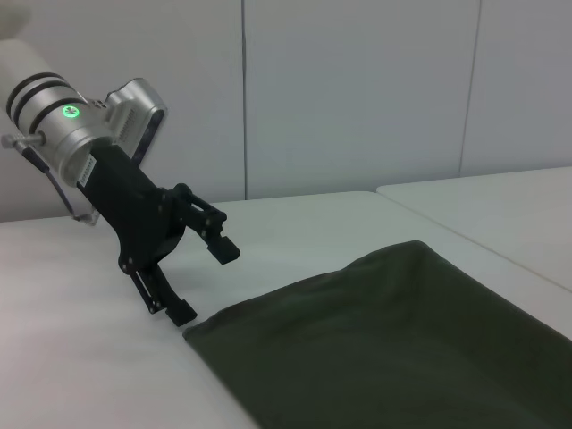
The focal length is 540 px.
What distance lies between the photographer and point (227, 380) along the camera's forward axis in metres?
0.368

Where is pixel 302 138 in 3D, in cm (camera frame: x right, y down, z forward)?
(1.6, -11.7, 81.5)

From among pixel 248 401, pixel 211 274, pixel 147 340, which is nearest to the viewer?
pixel 248 401

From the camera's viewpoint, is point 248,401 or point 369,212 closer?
point 248,401

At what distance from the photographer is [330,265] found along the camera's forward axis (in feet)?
1.855

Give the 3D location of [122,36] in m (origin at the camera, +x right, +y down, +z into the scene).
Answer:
(-0.210, -0.223, 0.678)

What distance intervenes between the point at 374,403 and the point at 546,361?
146 mm

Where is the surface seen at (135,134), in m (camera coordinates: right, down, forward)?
(-0.137, -0.071, 0.477)

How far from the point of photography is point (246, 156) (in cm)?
78.9

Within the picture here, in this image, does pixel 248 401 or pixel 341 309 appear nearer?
pixel 248 401

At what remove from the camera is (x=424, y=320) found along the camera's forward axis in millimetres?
452

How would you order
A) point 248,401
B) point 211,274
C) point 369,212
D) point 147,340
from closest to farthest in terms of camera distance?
point 248,401
point 147,340
point 211,274
point 369,212

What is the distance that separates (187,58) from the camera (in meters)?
0.716

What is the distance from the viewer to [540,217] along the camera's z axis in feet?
2.413

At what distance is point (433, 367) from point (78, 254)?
1.265ft

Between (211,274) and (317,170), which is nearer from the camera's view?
(211,274)

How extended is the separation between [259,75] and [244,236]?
24.9 cm

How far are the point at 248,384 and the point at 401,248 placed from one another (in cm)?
24.3

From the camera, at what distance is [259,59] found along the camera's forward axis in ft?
2.464

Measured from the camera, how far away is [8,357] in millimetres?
396

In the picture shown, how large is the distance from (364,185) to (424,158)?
119 mm

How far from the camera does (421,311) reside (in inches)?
18.27

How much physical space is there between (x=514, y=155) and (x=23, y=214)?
2.651 feet
